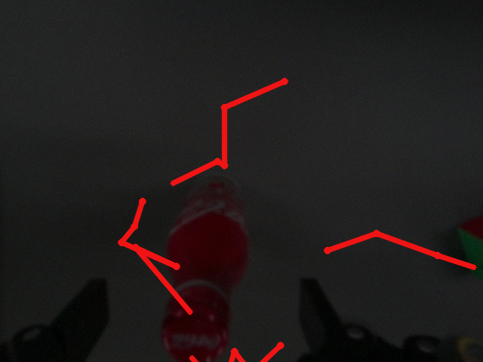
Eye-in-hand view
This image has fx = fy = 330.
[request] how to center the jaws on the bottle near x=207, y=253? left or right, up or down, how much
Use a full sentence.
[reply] Aligning the claw with the bottle near x=207, y=253 in the gripper frame takes 0.3 cm to the right and 0.9 cm up.
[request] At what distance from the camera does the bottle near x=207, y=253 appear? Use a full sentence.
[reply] Seen from the camera, the bottle near x=207, y=253 lies at a depth of 17.0 cm.
